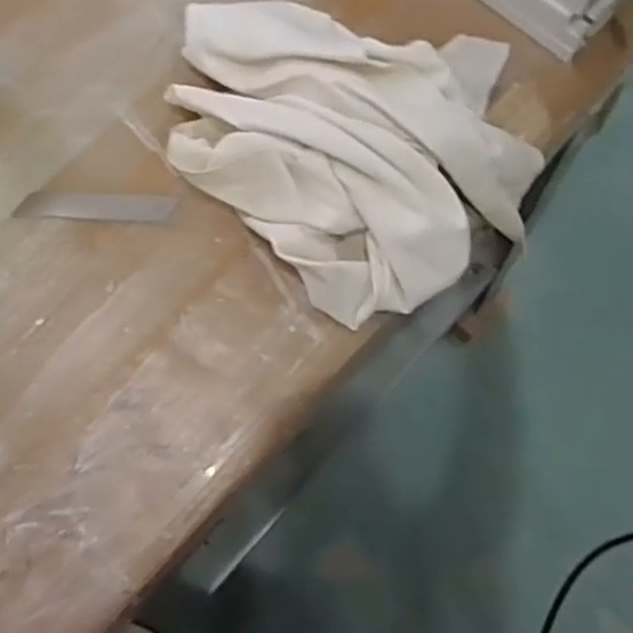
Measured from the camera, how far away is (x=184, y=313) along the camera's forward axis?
44.8 cm

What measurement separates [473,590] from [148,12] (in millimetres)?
970

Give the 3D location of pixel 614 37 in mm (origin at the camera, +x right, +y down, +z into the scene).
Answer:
(196, -183, 490)

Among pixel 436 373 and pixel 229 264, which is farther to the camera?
pixel 436 373

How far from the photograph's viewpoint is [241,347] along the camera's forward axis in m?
0.442

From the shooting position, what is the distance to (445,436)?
1.208 meters

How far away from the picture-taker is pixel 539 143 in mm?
475

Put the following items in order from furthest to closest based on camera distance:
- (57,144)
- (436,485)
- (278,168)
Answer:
(436,485) → (57,144) → (278,168)

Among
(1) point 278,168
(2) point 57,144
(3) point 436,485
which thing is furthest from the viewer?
(3) point 436,485

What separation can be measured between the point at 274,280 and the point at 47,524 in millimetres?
186

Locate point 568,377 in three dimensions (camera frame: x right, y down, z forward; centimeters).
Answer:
(43.3, 10.5, 129.1)

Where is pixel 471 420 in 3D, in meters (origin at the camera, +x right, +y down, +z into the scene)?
(0.253, 0.170, 1.225)

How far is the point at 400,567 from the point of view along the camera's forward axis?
1.152 metres

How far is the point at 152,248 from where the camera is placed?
0.460 m

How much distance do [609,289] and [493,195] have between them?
881 millimetres

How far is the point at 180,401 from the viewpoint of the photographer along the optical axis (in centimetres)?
43.6

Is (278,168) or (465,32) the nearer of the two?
(278,168)

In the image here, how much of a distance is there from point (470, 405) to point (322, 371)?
83.0 centimetres

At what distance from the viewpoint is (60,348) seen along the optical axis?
1.454ft

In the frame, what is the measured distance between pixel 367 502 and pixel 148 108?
2.679 ft

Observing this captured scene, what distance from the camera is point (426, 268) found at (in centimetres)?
42.5

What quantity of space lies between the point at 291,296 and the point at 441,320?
60.1 centimetres

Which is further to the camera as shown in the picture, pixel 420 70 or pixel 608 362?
pixel 608 362
